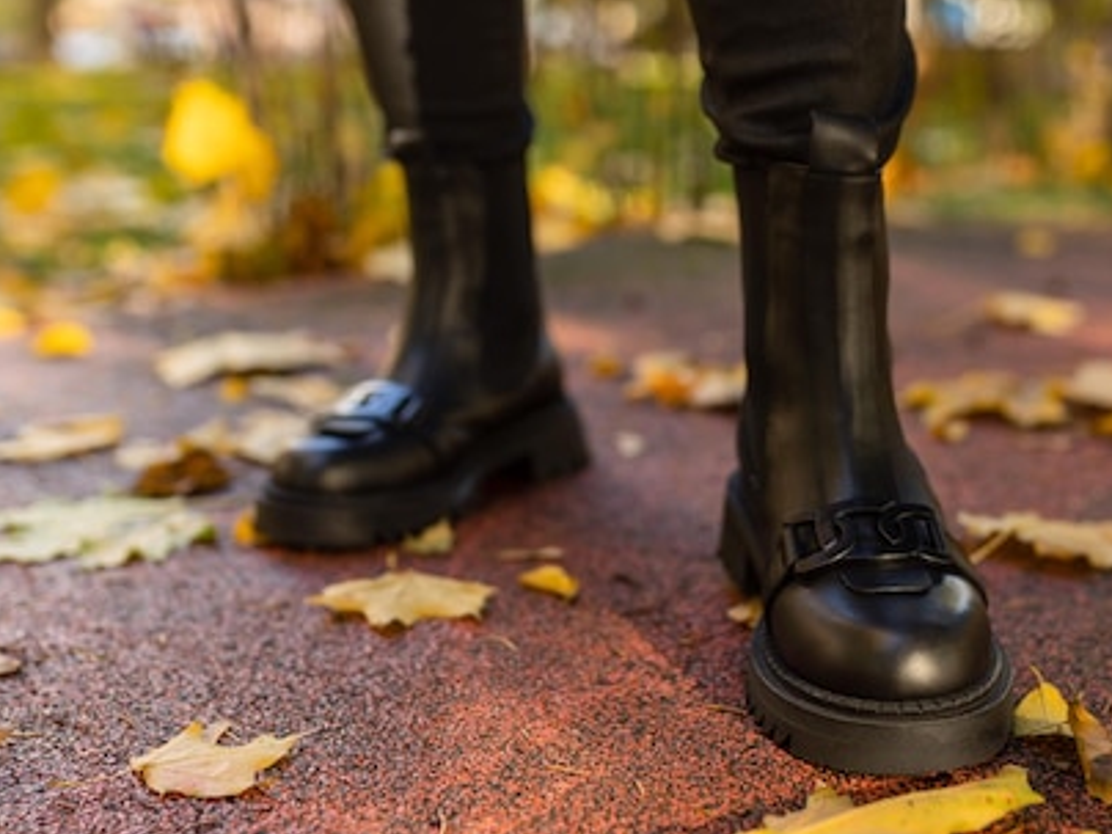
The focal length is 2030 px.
The actual distance between the leaf on pavement at column 92, row 532 and the dry brown leaf at column 1063, row 538 is close to 55 cm.
The thick rubber sole at column 430, row 496 lies at roughly 115 cm from the camera.
Measured from the camera, the leaf on pavement at column 92, row 532 is 116 cm away.
The dry brown leaf at column 1063, row 538 lies at roughly 112 cm from the camera.
